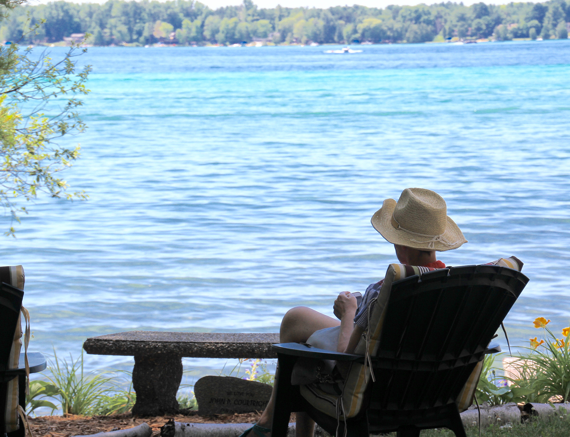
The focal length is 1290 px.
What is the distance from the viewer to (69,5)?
2085 inches

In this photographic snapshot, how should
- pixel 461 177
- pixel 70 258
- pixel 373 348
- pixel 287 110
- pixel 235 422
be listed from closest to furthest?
pixel 373 348 < pixel 235 422 < pixel 70 258 < pixel 461 177 < pixel 287 110

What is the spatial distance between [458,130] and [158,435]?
4323cm

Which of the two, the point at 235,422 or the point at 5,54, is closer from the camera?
the point at 235,422

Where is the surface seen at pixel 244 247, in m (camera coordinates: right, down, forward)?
(-0.55, 0.40, 17.55)

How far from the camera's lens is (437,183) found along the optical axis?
27.0 metres

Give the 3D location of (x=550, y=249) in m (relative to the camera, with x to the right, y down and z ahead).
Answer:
(3.33, 0.39, 16.22)

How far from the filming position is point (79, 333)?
11.7m

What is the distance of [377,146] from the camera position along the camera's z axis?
40219mm

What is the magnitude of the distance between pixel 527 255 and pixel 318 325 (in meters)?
10.8

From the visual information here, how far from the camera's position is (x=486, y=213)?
2073 cm

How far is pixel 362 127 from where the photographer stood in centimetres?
5325

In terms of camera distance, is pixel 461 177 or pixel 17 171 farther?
pixel 461 177

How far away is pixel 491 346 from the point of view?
5.14 metres

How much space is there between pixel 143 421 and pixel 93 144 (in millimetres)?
38993

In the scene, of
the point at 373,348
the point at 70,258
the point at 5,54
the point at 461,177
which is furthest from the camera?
the point at 461,177

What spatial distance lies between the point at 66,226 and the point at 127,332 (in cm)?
1424

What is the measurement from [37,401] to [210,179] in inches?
864

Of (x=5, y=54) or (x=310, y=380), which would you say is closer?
(x=310, y=380)

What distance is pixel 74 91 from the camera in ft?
37.6

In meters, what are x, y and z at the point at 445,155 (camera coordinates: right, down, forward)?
(4.35, -1.70, 35.00)

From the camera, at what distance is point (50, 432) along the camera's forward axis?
638 cm

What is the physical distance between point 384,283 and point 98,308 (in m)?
9.05
